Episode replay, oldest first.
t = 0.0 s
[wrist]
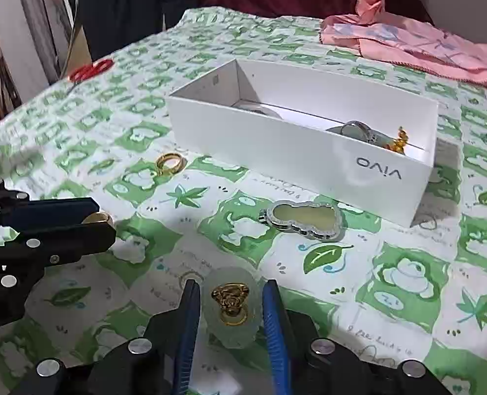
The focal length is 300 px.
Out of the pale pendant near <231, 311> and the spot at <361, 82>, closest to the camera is the pale pendant near <231, 311>.
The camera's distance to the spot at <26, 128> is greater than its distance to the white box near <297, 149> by 15.8 centimetres.
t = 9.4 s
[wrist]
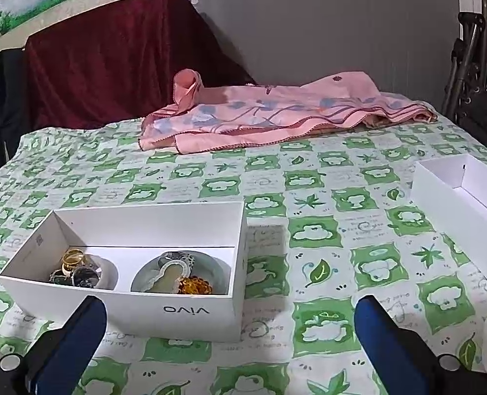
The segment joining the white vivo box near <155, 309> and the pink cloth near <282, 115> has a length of 38.6 centimetres.
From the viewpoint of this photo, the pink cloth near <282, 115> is 47.2 centimetres away.
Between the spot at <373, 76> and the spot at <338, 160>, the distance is 51.5 centimetres.
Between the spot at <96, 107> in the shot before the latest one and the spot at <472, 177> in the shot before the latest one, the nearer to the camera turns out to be the spot at <472, 177> in the shot before the latest one.
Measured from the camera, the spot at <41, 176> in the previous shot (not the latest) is 23.5 centimetres away.
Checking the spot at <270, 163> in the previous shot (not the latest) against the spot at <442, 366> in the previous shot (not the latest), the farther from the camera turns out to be the spot at <270, 163> in the previous shot (not the latest).
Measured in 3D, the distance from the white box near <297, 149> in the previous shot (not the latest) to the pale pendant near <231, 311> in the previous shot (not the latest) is 10.0 centimetres.
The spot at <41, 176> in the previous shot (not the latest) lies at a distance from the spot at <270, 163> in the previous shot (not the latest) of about 20.8 centimetres.
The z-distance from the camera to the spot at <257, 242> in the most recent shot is 25.2 centimetres.
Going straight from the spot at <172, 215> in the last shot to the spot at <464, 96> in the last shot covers 71.8 centimetres.
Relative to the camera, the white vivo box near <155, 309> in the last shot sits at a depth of 16.0 centimetres.
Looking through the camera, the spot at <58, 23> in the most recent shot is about 52.5 centimetres away.
